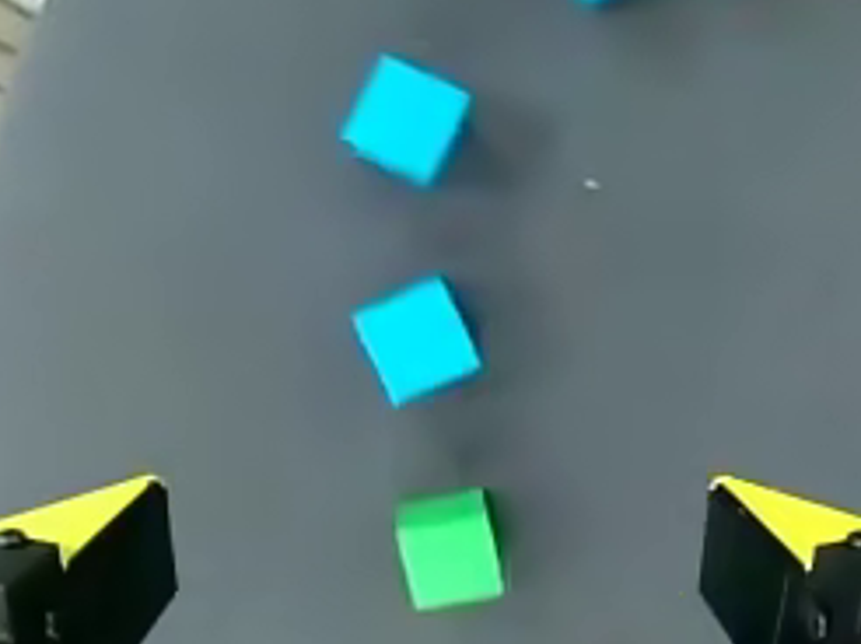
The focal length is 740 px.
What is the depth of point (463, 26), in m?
0.257
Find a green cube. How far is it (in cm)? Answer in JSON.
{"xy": [446, 533], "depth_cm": 22.2}
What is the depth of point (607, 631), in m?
0.251
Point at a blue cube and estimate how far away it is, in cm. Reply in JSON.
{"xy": [414, 334], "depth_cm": 22.3}
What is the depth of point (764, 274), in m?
0.258
